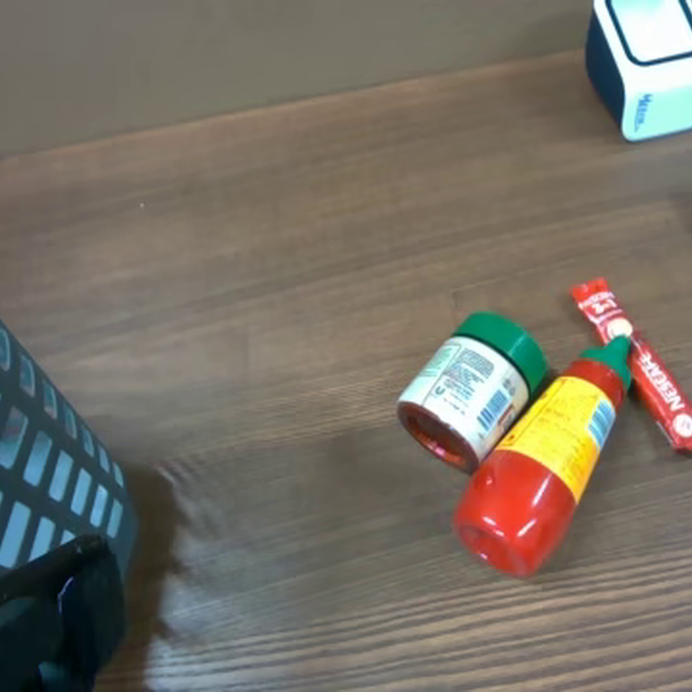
> Is the arm lined up on the green lid at x=485, y=327, give or take 2 inches?
A) Yes
B) No
B)
> Gripper needs to go left or right to reach the red sachet at x=664, y=400?
A) left
B) right
B)
> find the forward offset of the green lid at x=485, y=327 from the fingertips along the approach axis
A) 11.4 inches
B) 17.1 inches
A)
> By how much should the gripper move forward to bring its tips level with the red sachet at x=664, y=400?
A) 6.3 inches
B) 37.5 inches
C) 11.4 inches
D) 20.7 inches
C)
